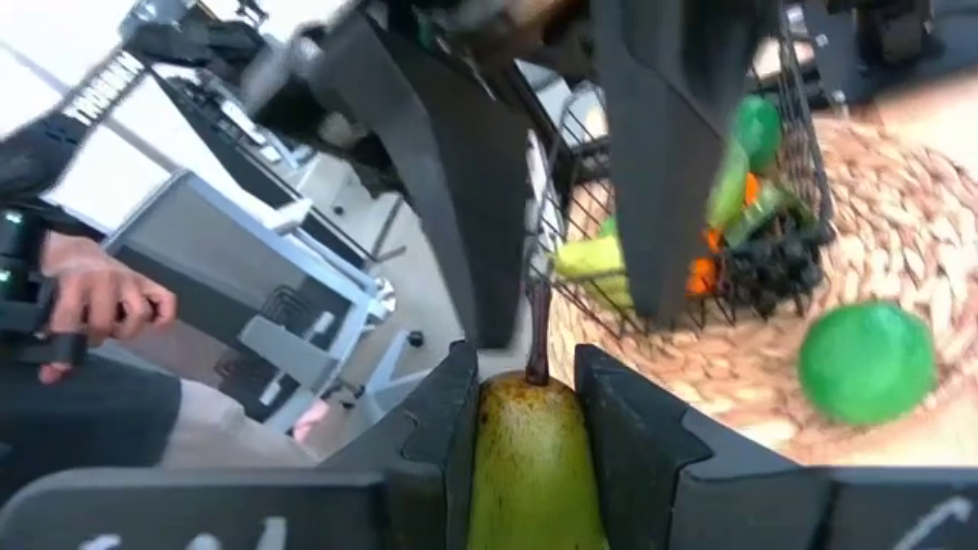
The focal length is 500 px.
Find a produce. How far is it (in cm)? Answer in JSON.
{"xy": [535, 482], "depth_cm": 8.4}
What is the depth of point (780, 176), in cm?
47.4
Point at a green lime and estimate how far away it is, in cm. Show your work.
Position in the image: (867, 359)
Edge pixels: (857, 305), (876, 422)
Span in pixels = sqrt((876 - 857)^2 + (422 - 305)^2) = 119 px
Real span ≈ 7.3 cm
Distance = focal length * real span / span in pixels = 500 * 7.3 / 119 = 30.7 cm
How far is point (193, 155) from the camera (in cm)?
201.3
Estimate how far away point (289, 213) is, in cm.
145.8
